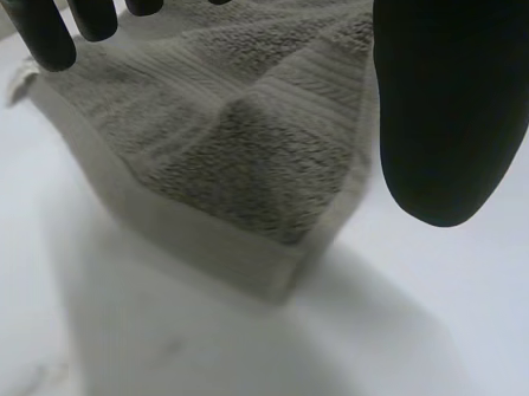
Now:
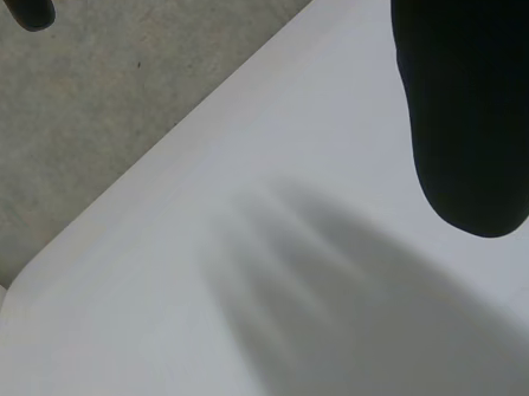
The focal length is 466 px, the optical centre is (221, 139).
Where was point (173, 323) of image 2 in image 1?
out of view
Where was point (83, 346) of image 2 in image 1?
out of view
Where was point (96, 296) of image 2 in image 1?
out of view
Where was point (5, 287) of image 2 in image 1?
out of view
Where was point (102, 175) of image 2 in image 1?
out of view
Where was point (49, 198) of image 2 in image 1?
out of view
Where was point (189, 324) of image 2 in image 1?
out of view
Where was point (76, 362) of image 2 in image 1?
out of view
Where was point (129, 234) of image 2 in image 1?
out of view
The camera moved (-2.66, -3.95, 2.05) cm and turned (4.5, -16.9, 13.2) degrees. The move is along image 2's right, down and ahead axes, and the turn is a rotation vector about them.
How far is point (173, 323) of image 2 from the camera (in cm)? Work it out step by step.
Same point in image 1: out of view, so can't triangulate
Depth: about 31.6 cm
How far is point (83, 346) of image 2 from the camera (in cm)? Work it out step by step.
Same point in image 1: out of view, so can't triangulate
Depth: about 37.6 cm
